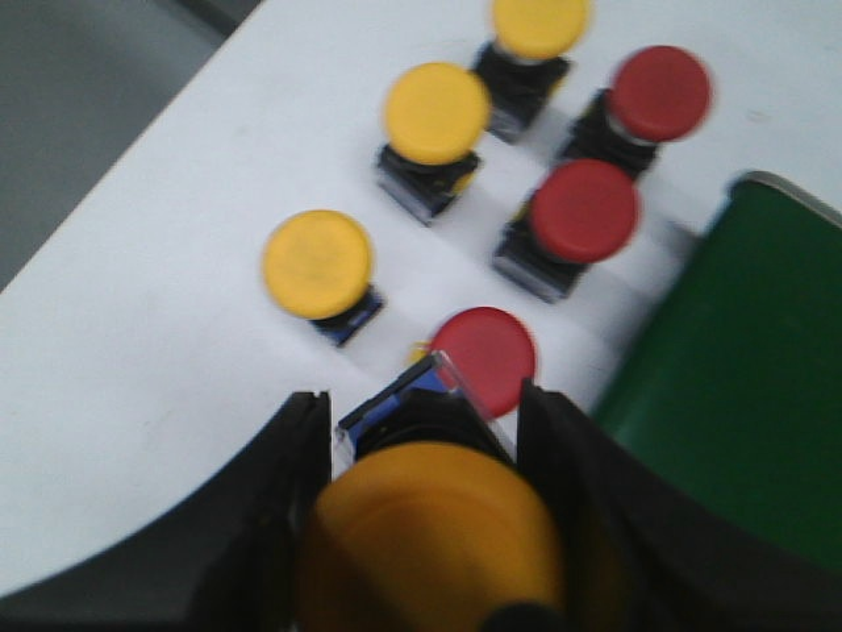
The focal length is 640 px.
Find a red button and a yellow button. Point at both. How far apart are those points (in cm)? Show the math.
Red button: at (659, 98), depth ≈ 23.4 cm
Yellow button: at (437, 104), depth ≈ 22.9 cm
Offset across the image ≈ 8.0 cm
Depth offset = 23.4 - 22.9 = 0.5 cm
Distance = sqrt(offset across the image^2 + depth offset^2) = sqrt(8.0^2 + 0.5^2) = 8.0 cm
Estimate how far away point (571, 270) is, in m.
0.259
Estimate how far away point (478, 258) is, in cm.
29.7
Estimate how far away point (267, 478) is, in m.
0.087
